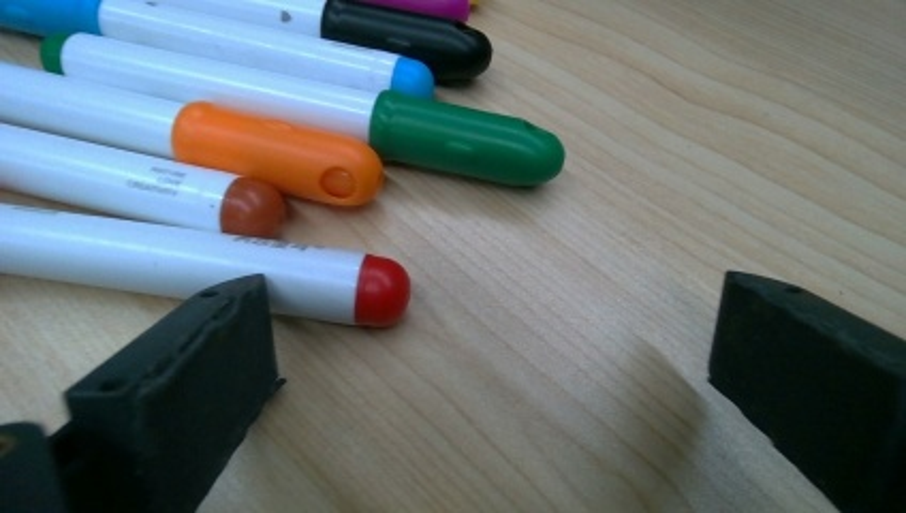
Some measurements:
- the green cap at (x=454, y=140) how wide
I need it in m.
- around 0.016 m
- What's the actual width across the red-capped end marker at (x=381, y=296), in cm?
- around 1.1 cm
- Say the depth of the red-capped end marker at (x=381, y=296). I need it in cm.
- around 9.4 cm
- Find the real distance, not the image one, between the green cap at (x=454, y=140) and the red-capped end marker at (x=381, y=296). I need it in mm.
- around 43 mm
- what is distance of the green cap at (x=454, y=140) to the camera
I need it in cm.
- around 11.3 cm
